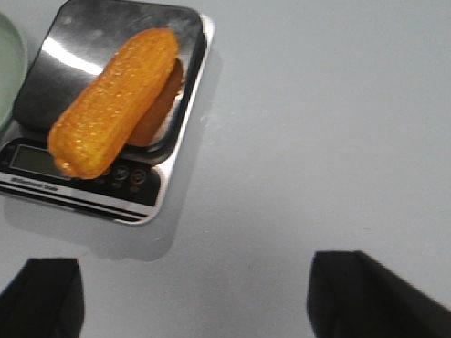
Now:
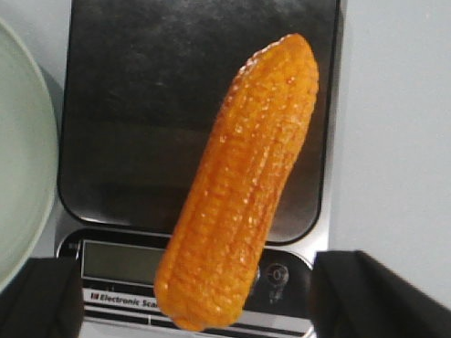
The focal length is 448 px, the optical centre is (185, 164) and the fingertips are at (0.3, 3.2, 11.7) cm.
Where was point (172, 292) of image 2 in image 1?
[57, 133]
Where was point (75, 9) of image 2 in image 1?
[56, 18]
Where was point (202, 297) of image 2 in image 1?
[73, 134]
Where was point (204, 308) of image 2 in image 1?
[73, 140]
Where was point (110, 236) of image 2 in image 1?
[36, 143]
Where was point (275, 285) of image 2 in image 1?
[135, 183]
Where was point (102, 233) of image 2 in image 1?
[32, 141]
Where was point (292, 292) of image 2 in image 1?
[145, 189]
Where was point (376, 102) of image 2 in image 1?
[227, 100]
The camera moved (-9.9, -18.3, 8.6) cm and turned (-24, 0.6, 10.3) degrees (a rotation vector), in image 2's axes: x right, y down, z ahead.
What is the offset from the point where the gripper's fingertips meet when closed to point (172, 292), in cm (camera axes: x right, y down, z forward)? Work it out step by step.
Same point in image 1: (57, 133)
Lens distortion: small
With the camera's turn undone = (57, 133) rotated by (24, -0.6, -10.3) degrees = (14, -44)
Disparity in y = -44 - 292 = -336 px
Pixels from centre = -44 - 164 = -208 px
Depth = (focal length * move down - pixels from centre * move ahead) / disparity = (448 * (-18.3) - (-208) * 8.6) / (-336) = (-8198.4 - (-1788.8)) / (-336) = -6409.6 / (-336) = 19.1 cm
Right of the camera = (x - centre x) * depth / focal length = (172 - 185) * 19.1 / 448 = -0.6 cm
Down from the camera = (y - centre y) * depth / focal length = (292 - 164) * 19.1 / 448 = 5.5 cm
Offset = (right, down, depth) - fingertips = (-0.6, 5.5, 19.1) - (0.3, 3.2, 11.7) = (-0.9, 2.3, 7.4) cm
Between the fingers? no
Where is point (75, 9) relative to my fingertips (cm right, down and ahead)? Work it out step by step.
Same point in image 1: (56, 18)
Lens distortion: small
With the camera's turn undone = (56, 18) rotated by (24, -0.6, -10.3) degrees = (-34, -202)
Disparity in y = -202 - 9 = -211 px
Pixels from centre = -202 - 164 = -366 px
Depth = (focal length * move down - pixels from centre * move ahead) / disparity = (448 * (-18.3) - (-366) * 8.6) / (-211) = (-8198.4 - (-3147.6)) / (-211) = -5050.8 / (-211) = 23.9 cm
Right of the camera = (x - centre x) * depth / focal length = (75 - 185) * 23.9 / 448 = -5.9 cm
Down from the camera = (y - centre y) * depth / focal length = (9 - 164) * 23.9 / 448 = -8.3 cm
Offset = (right, down, depth) - fingertips = (-5.9, -8.3, 23.9) - (0.3, 3.2, 11.7) = (-6.2, -11.5, 12.2) cm
Between the fingers? no
